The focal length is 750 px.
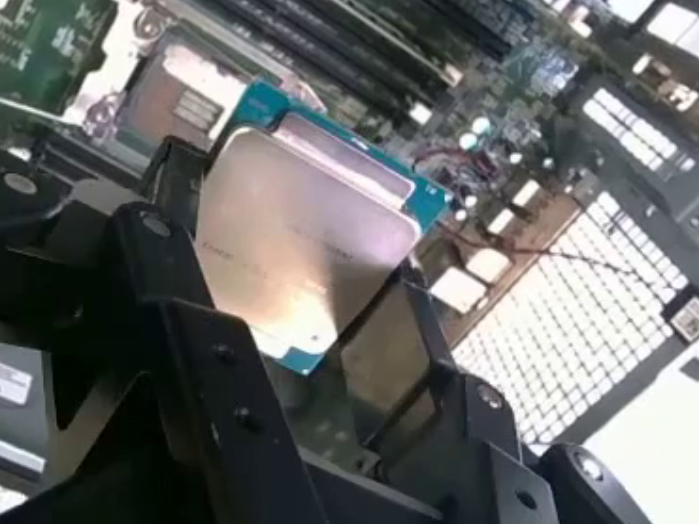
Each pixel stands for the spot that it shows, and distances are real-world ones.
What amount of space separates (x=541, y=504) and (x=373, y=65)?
0.264 meters

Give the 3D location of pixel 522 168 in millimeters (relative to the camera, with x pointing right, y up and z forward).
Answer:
(81, 44, 366)

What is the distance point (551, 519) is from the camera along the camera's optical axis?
0.094m

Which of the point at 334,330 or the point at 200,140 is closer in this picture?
the point at 334,330

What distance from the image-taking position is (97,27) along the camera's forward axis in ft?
1.024

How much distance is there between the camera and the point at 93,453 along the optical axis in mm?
88

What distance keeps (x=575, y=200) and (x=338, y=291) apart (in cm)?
22.5

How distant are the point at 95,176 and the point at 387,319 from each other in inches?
9.54

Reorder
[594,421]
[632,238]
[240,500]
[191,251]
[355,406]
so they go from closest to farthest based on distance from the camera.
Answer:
[240,500] < [191,251] < [355,406] < [594,421] < [632,238]

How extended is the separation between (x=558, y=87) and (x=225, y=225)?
25.5cm

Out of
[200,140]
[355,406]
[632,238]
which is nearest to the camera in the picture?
[355,406]

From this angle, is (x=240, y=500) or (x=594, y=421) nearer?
(x=240, y=500)

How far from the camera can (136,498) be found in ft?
0.236

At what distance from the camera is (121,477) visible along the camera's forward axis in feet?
0.240

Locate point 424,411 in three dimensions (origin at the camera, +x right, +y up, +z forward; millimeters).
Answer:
(12, -24, 123)

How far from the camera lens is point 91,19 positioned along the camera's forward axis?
310 mm

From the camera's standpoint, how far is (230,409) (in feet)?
0.254

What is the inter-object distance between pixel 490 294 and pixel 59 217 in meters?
0.286

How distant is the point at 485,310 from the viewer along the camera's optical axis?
1.198 ft

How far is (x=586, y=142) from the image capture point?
34.1 cm

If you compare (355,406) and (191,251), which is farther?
(355,406)

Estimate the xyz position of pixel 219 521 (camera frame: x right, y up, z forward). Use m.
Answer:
(-0.012, -0.023, 0.065)

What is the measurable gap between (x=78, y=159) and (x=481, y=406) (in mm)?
277
